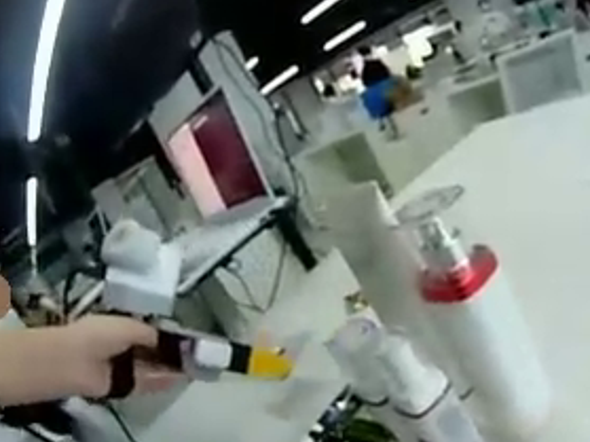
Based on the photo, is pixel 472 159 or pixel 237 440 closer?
pixel 237 440

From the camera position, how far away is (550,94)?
169.5 cm

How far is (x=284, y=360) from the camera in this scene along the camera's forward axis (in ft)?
1.29

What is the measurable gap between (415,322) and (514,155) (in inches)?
26.36

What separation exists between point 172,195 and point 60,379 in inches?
193.72

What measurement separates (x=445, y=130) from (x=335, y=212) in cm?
270.0

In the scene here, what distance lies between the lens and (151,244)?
1.218ft

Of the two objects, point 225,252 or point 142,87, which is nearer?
point 225,252

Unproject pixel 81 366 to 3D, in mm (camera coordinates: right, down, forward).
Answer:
(-181, 111, 322)

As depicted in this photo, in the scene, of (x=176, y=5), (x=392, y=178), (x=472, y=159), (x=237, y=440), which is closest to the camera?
(x=237, y=440)

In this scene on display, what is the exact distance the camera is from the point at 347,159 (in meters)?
3.70

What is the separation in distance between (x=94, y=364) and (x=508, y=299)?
1.035ft

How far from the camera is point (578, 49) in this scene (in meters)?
1.61

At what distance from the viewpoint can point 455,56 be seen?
509.0 cm

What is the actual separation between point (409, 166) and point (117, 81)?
2.45 m

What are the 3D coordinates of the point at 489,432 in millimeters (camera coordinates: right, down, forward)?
(126, 144, 257)

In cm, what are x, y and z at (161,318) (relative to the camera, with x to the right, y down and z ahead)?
(-12.0, 8.2, 37.7)

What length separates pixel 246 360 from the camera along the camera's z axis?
376mm

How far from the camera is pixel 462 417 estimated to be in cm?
21.0

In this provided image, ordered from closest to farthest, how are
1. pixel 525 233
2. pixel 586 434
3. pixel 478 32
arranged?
pixel 586 434 < pixel 525 233 < pixel 478 32

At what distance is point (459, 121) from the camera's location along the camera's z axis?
2636 mm

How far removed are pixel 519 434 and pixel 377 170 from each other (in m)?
3.44

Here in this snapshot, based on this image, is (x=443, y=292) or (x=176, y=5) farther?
(x=176, y=5)
